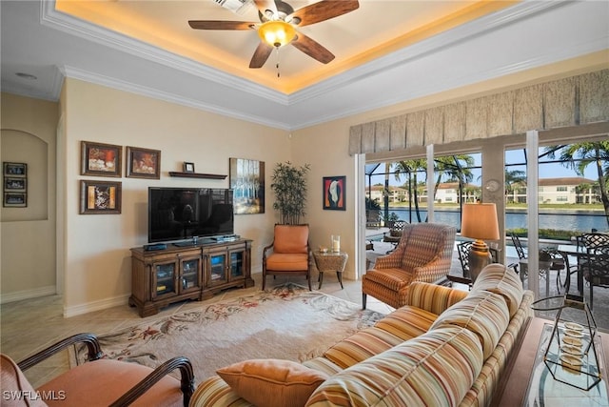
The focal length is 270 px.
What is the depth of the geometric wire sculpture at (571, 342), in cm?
109.7
